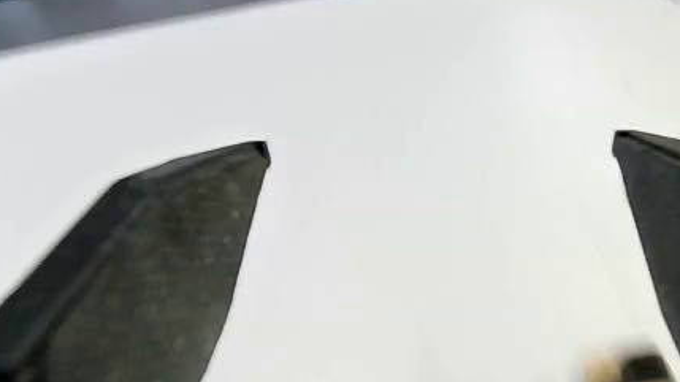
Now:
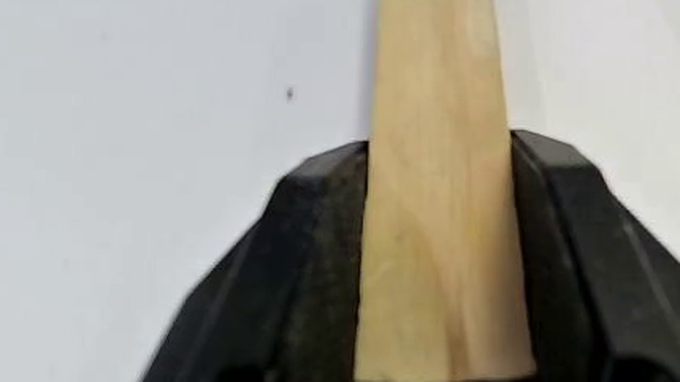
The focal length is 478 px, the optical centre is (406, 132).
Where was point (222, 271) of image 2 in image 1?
on the gripper
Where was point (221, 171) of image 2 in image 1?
out of view
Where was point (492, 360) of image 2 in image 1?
out of view
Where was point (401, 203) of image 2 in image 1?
out of view
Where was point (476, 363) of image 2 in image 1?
out of view
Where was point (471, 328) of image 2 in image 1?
out of view
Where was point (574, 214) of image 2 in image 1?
on the gripper
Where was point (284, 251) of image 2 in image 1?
on the gripper
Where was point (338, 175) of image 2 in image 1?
on the gripper
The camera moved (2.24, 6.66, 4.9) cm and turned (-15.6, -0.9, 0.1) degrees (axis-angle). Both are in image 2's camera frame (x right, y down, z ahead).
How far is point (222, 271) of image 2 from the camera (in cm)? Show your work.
Same point in image 1: it moves with the camera, so can't triangulate
Depth by eye ≈ 6.3 cm
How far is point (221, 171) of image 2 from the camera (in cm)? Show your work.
Same point in image 1: out of view, so can't triangulate
Depth by eye ≈ 12.6 cm
